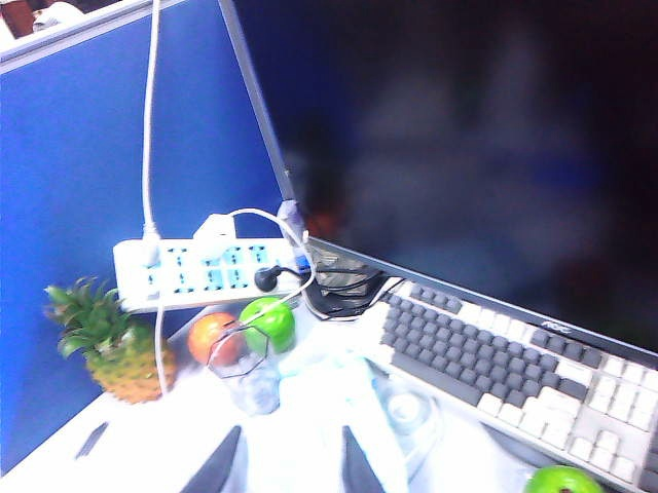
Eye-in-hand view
[INFO] the spot at x=588, y=454 range from camera (centimeters): 47.0
[INFO] the power strip at x=194, y=272 depth (from camera) (centimeters): 67.6
[INFO] camera depth of the spot at x=576, y=152 (centimeters): 31.1
